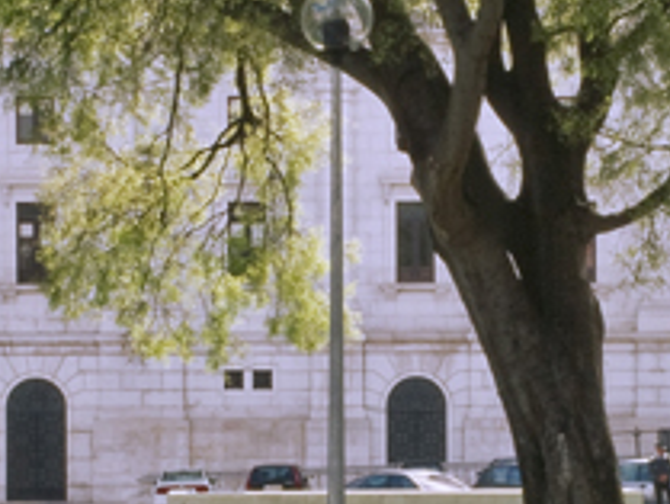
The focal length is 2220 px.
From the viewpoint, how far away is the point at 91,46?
1970 centimetres

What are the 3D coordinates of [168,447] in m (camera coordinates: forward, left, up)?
(54.89, 4.07, -4.76)

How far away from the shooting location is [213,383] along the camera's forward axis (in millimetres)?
54523

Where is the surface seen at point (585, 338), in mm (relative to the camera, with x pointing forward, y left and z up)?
(16682, -1875, -644)

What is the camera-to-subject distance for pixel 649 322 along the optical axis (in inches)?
2178

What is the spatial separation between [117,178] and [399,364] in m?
32.5

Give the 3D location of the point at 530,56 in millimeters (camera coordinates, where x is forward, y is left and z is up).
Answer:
(17086, -1511, 1511)

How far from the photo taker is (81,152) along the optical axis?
23774 mm

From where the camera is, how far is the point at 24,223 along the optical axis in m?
55.2

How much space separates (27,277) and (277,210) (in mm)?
31563

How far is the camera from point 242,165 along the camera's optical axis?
21.7 meters

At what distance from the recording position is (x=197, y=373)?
54.5 metres

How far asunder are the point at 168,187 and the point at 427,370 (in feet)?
109

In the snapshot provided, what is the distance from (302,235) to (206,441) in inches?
1181

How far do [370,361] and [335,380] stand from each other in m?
42.1

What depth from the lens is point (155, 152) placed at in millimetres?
22662

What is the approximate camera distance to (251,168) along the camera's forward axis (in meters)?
22.2
